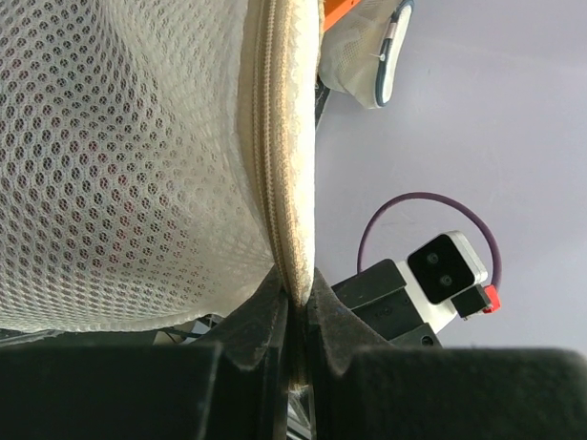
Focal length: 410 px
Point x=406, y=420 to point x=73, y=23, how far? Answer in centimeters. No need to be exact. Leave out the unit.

18

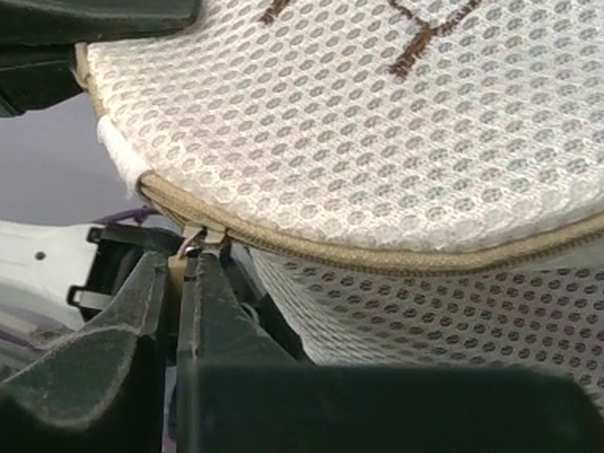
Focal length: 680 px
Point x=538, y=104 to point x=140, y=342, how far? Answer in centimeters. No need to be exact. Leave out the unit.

10

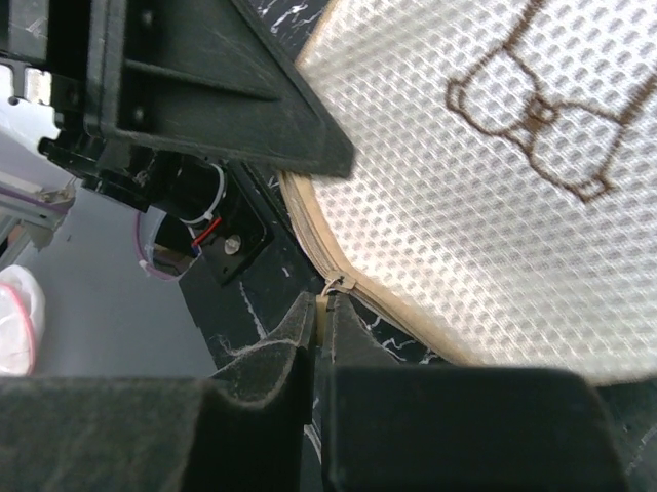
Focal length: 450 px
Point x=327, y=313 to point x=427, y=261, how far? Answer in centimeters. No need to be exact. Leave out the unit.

4

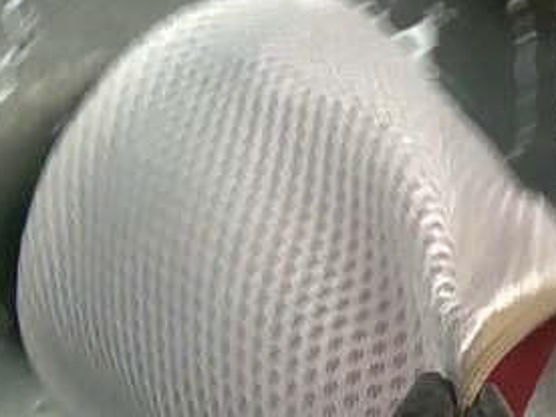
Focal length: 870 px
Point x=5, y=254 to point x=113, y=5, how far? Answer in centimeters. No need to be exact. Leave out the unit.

9

